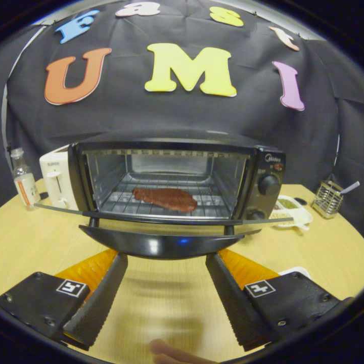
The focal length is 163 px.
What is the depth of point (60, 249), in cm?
23.4
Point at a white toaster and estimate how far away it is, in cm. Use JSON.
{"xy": [58, 183], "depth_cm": 30.2}
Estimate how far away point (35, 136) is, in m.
0.497
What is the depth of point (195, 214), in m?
0.286
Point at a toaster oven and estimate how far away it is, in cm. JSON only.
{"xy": [175, 177], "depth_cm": 45.4}
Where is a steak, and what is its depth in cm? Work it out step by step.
Pixel: (165, 199)
Edge pixels: (131, 192), (196, 203)
Apparent size = √((196 − 131)² + (203 − 192)²) = 66 px
Physical size ≈ 13.2 cm
Depth = focal length × physical size ÷ apparent size = 163 × 13.2 ÷ 66 = 32.6 cm
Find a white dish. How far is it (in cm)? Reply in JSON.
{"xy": [294, 212], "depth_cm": 33.3}
